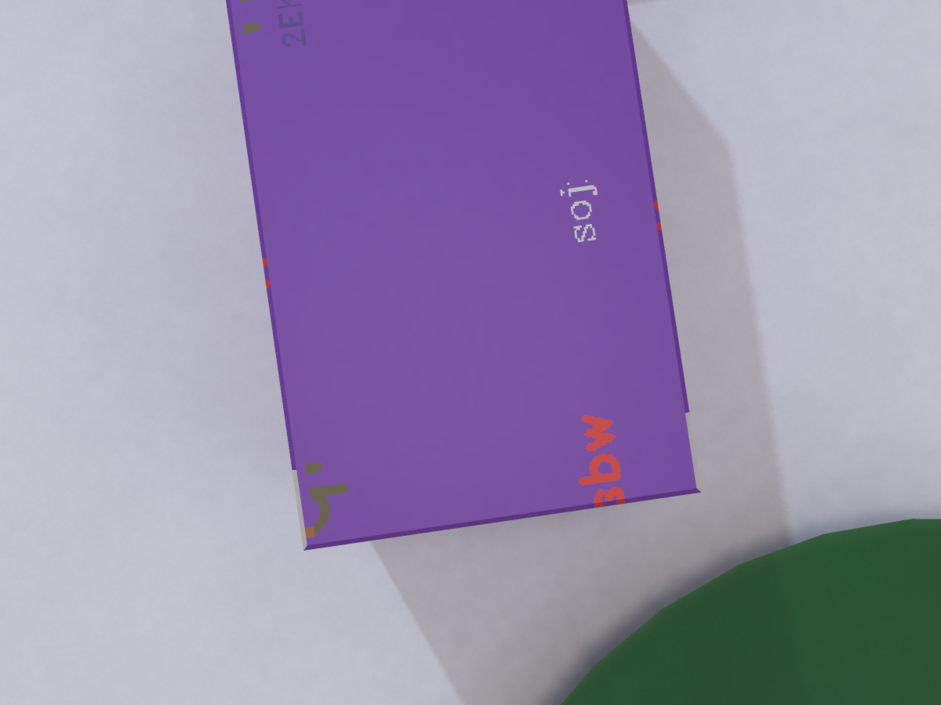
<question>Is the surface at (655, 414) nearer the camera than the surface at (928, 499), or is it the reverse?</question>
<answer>surface at (655, 414)</answer>
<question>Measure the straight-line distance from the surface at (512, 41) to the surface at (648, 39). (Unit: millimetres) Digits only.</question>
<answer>90</answer>
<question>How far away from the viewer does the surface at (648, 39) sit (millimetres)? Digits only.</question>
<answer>285</answer>
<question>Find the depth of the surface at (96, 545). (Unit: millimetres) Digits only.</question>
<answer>281</answer>
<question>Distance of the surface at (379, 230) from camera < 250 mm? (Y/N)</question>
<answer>Y.</answer>
